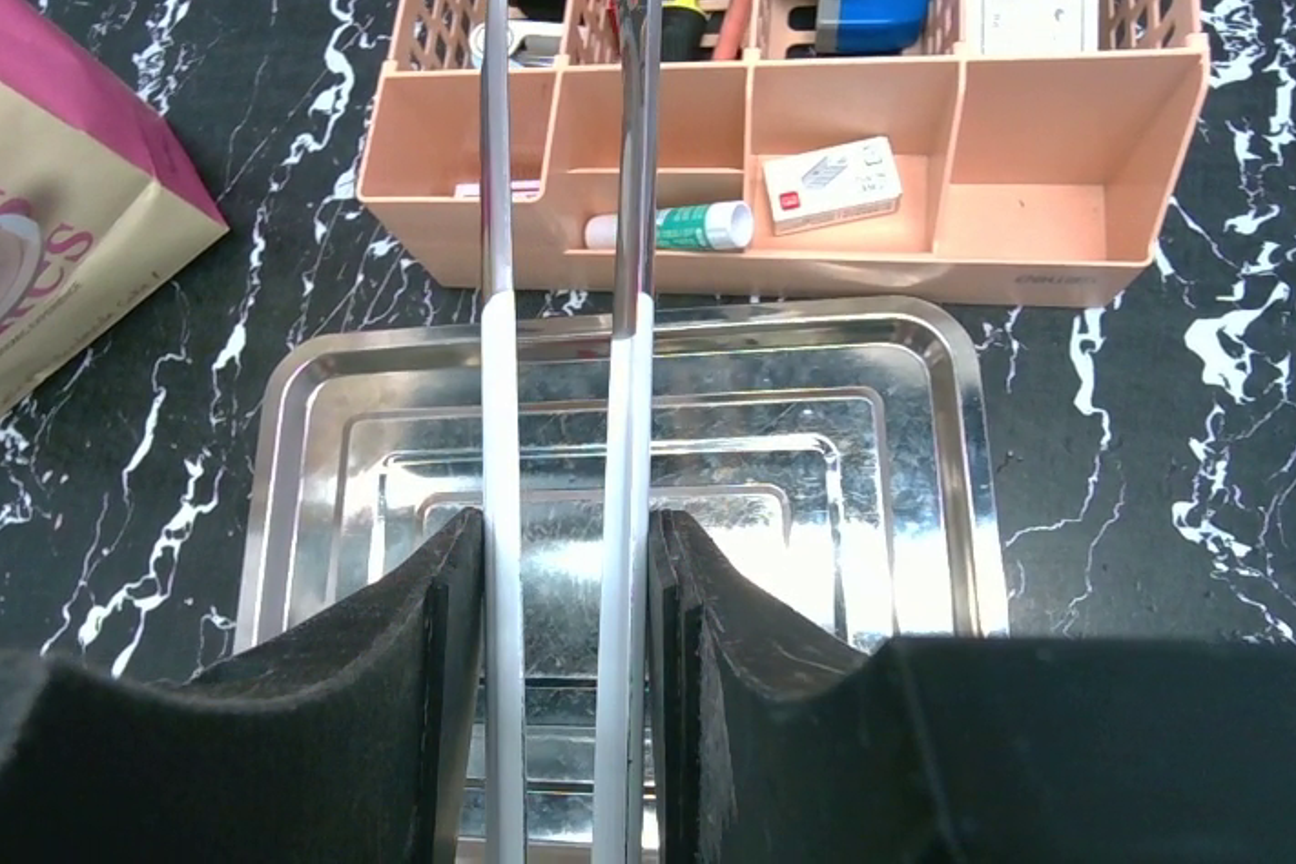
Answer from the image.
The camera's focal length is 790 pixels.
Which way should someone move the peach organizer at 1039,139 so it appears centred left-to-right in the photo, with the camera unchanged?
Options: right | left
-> left
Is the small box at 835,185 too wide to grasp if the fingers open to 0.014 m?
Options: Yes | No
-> Yes
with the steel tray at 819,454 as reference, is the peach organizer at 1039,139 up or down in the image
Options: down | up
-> up
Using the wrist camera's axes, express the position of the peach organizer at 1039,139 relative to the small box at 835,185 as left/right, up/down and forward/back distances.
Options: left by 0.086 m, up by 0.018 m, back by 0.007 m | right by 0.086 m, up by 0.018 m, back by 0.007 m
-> right by 0.086 m, up by 0.018 m, back by 0.007 m
